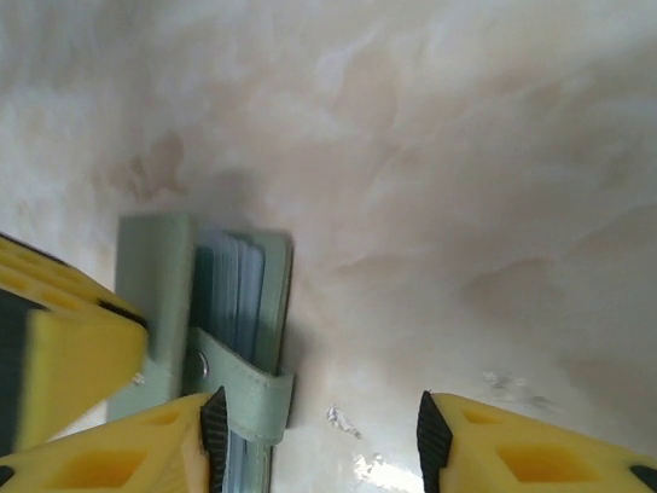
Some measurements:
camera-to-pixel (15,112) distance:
30.2 cm.
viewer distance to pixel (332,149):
14.5 cm.
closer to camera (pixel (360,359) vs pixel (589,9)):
Pixel (589,9).
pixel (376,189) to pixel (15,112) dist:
28.4 cm.
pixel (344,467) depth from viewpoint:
13.9 cm.
